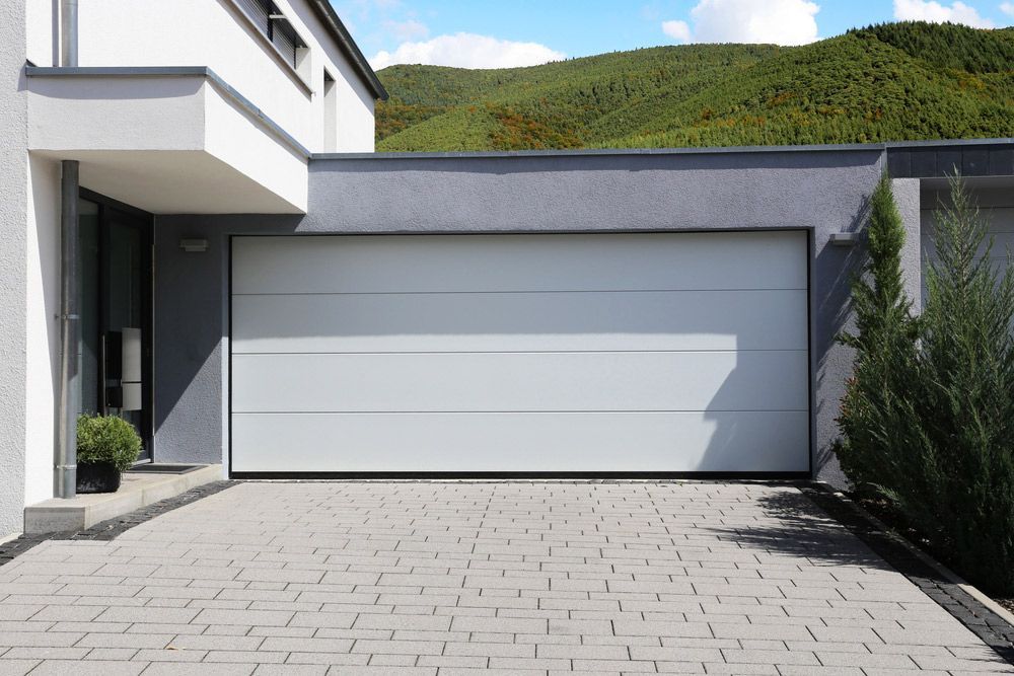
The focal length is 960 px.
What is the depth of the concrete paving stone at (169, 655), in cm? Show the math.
Opposite edges: (136, 653), (207, 654)
True span ~ 30.3 cm
Span in pixels = sqrt((207 - 136)**2 + (654 - 653)**2) = 71 px
Depth = focal length * true span / span in pixels = 960 * 30.3 / 71 = 409.7 cm
